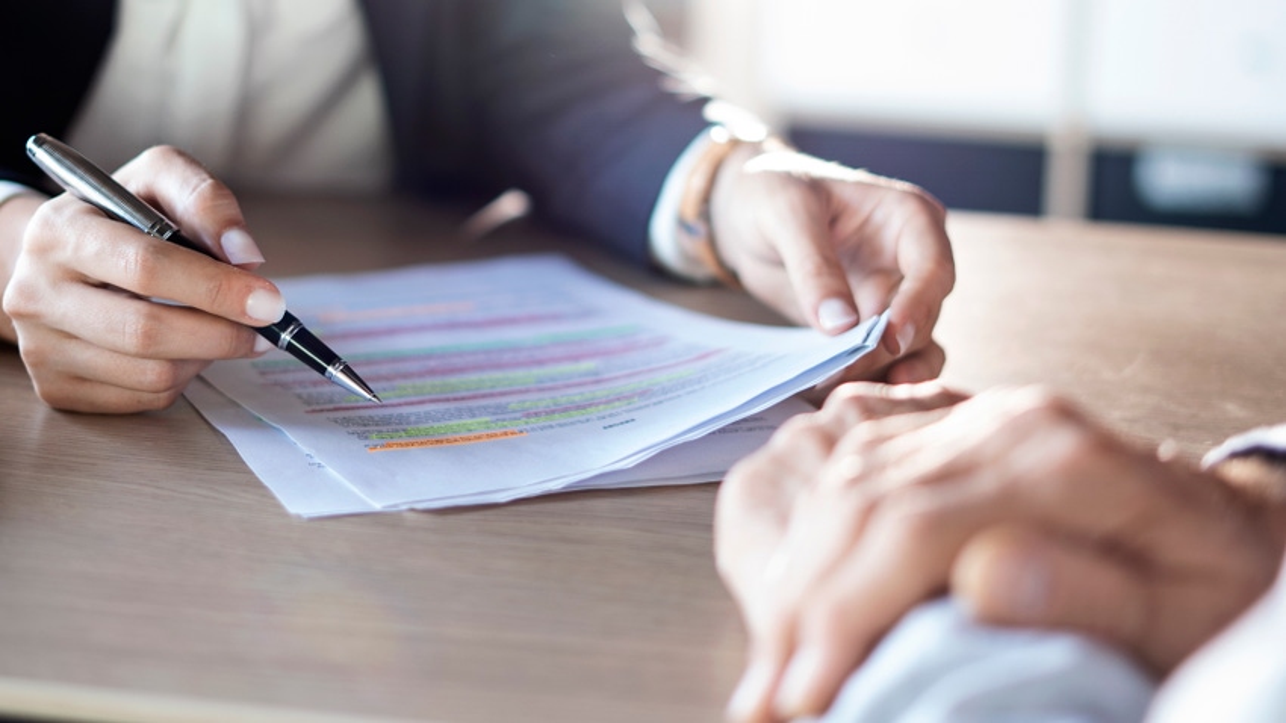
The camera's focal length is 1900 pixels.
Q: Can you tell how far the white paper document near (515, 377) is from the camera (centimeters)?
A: Approximately 71.1 cm
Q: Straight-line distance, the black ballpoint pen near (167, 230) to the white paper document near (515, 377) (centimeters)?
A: Approximately 13.7 cm
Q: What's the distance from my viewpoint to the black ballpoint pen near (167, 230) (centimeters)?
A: Approximately 67.6 cm
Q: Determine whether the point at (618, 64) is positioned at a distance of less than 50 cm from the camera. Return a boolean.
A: False
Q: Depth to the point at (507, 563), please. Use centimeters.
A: Approximately 56.7 cm
